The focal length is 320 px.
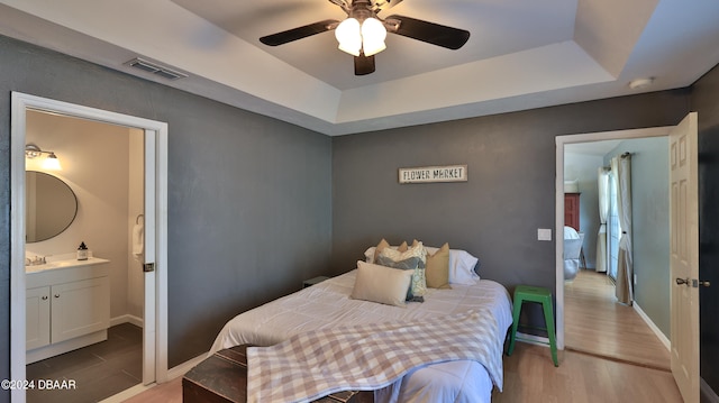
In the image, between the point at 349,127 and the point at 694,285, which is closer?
the point at 694,285

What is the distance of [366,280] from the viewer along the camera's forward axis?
8.66ft

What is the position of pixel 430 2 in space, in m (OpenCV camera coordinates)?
(0.45, -1.27, 2.02)

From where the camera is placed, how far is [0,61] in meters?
1.75

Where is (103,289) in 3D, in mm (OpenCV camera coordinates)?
(-2666, 914, 3299)

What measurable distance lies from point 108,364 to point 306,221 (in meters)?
2.24

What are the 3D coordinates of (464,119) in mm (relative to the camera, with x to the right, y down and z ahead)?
(1151, -899, 3467)

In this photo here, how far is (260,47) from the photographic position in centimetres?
258

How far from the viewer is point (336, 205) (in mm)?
4305

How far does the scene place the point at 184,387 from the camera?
1.56 metres

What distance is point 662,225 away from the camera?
10.8ft

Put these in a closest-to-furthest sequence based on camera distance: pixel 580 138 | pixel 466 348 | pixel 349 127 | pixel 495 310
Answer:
pixel 466 348 < pixel 495 310 < pixel 580 138 < pixel 349 127

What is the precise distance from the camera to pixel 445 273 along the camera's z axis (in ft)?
9.91

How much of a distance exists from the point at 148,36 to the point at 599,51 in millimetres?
3074

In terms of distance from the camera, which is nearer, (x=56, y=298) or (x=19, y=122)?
(x=19, y=122)

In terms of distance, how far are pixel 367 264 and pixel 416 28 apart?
186 cm

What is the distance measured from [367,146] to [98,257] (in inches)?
133

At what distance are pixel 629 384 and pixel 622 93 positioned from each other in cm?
235

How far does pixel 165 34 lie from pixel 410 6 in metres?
1.60

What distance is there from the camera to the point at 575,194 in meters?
6.67

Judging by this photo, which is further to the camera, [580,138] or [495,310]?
[580,138]

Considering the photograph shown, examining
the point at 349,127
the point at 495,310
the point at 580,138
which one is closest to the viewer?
the point at 495,310

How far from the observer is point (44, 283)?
287cm
